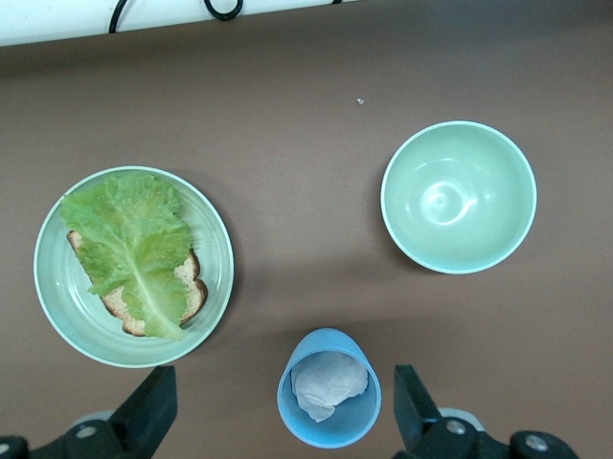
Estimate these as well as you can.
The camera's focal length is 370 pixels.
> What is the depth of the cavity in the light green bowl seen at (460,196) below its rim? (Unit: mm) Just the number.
41
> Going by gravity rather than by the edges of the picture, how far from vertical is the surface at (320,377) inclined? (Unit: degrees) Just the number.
84
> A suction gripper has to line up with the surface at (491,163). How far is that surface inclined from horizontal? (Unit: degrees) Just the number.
51
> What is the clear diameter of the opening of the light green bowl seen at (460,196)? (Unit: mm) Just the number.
127
